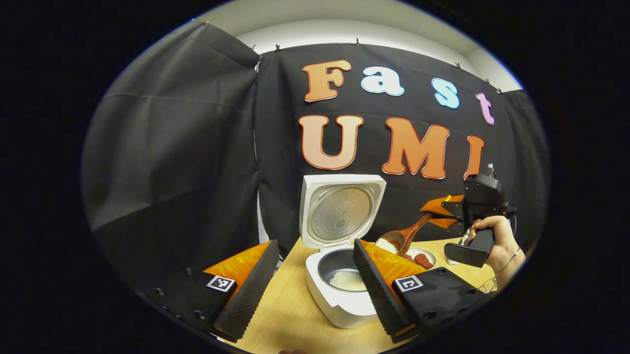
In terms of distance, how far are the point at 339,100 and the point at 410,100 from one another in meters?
0.397

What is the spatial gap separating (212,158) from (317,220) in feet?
1.853

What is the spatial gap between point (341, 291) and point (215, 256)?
0.634m

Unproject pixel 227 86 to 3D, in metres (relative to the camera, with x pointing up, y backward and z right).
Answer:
(0.566, -0.609, -0.469)

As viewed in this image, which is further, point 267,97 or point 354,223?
point 267,97

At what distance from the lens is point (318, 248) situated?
416mm

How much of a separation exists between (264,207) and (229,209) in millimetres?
280

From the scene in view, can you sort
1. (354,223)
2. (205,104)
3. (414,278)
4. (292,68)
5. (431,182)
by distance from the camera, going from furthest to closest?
1. (292,68)
2. (431,182)
3. (205,104)
4. (354,223)
5. (414,278)

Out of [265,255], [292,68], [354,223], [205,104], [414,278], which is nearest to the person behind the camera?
[414,278]

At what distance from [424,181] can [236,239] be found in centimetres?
105.8

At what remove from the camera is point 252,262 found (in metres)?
0.100

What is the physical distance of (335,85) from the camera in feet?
2.372

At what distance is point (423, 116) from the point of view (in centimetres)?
62.6

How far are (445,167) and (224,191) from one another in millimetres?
1154

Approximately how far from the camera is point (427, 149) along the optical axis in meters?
0.645

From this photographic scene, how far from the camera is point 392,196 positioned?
0.730 m

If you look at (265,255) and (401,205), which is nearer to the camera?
(265,255)

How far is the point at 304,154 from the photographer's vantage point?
2.776 feet

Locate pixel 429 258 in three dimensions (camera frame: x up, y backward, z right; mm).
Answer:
(-401, -474, 511)

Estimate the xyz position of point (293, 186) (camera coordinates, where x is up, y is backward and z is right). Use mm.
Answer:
(-44, -907, -124)

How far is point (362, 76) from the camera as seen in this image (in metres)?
0.671

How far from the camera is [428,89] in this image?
579 mm
